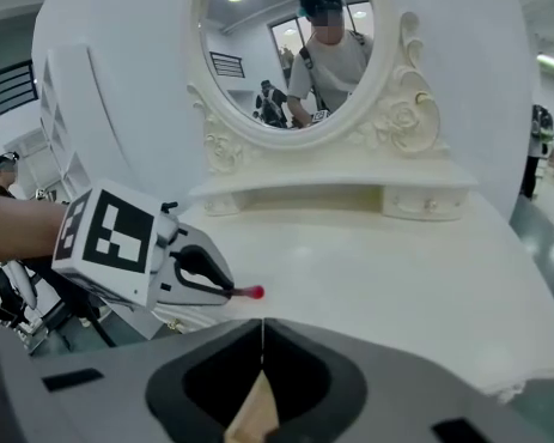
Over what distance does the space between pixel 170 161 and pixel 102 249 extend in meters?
0.783

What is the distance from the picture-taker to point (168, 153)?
0.702 m

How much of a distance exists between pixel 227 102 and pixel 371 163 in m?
0.433

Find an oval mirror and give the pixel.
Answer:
(294, 38)

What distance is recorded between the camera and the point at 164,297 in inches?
6.06

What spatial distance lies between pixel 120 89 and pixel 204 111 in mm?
635

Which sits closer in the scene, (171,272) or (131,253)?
(131,253)

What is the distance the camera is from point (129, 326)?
109.7 centimetres

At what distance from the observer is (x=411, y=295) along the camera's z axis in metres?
0.204

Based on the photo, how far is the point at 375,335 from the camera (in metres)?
0.177

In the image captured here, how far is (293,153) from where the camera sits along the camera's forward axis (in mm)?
475

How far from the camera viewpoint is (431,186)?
27.1cm

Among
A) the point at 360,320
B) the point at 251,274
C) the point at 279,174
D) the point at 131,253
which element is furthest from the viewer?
the point at 279,174

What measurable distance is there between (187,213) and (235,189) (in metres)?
0.312

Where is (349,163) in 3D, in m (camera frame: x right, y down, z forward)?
(0.182, -0.145, 0.428)

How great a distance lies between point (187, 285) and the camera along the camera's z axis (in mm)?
180

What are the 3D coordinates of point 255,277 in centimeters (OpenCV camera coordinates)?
(-3.7, 9.7, 30.5)

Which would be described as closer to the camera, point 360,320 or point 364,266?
point 360,320
